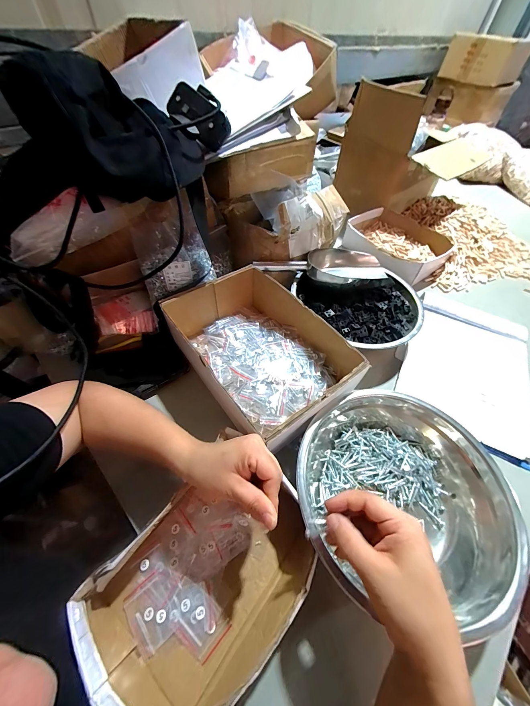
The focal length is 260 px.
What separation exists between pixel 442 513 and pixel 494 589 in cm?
9.1

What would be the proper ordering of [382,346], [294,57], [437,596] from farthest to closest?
[294,57]
[382,346]
[437,596]

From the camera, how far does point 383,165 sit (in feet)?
2.223

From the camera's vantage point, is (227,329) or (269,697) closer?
(269,697)

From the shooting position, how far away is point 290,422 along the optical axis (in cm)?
31.2

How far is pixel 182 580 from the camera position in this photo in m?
0.291

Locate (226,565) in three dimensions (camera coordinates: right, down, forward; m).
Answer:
(-0.045, 0.251, 0.303)

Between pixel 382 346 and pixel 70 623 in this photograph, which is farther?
pixel 382 346

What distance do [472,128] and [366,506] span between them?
1.464 metres

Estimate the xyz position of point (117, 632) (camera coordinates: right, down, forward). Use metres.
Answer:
(-0.150, 0.286, 0.262)

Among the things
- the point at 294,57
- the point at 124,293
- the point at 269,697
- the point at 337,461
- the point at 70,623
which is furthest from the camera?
the point at 294,57

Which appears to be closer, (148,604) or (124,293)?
(148,604)

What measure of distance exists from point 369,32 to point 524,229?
0.800 m

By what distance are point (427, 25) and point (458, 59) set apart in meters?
0.208

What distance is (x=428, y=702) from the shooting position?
16.7 centimetres

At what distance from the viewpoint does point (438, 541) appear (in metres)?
0.325

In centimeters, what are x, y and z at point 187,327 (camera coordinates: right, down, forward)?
(-14.4, -4.7, 47.6)

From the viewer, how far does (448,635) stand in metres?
0.174

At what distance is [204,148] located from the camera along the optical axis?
0.393 meters

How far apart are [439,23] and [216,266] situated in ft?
4.440

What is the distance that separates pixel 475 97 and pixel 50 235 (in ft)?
5.467

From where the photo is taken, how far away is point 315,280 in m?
0.513

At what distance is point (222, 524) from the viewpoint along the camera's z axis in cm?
32.2
